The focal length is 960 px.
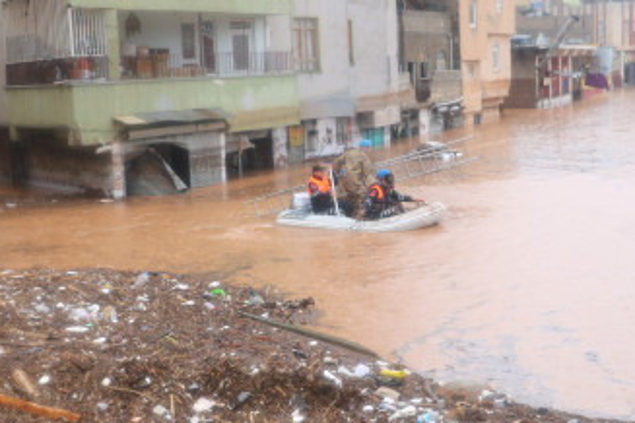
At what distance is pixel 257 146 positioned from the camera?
2779 centimetres

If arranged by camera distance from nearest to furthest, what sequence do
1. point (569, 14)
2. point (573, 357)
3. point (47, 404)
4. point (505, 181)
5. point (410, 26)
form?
point (47, 404)
point (573, 357)
point (505, 181)
point (410, 26)
point (569, 14)

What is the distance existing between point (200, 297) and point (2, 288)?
74.9 inches

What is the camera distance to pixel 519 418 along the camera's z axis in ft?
21.6

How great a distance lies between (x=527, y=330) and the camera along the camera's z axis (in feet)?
32.3

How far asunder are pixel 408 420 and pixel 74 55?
52.7 ft

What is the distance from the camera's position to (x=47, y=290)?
357 inches

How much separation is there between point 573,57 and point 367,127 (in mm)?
37442

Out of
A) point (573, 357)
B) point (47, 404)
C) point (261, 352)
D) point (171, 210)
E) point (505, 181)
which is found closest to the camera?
point (47, 404)

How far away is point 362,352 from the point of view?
322 inches

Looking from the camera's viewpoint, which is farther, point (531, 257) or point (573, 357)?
point (531, 257)

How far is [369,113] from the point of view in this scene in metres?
32.0

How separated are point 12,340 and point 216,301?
2843mm

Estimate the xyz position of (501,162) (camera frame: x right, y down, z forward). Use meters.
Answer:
(5.43, -1.46, 28.47)

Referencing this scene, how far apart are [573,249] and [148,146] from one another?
11.2 meters

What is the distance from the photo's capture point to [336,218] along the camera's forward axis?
52.8ft

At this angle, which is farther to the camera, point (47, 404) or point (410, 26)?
point (410, 26)

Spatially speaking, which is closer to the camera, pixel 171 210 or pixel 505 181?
pixel 171 210

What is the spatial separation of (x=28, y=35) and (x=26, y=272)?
1256 cm

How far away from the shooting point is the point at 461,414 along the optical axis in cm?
647

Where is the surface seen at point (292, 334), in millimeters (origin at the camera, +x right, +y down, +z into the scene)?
(-220, 1073, 8380)

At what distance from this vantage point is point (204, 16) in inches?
989

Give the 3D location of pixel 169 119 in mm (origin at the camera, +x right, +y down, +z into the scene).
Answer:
(-3344, -2089, 21758)
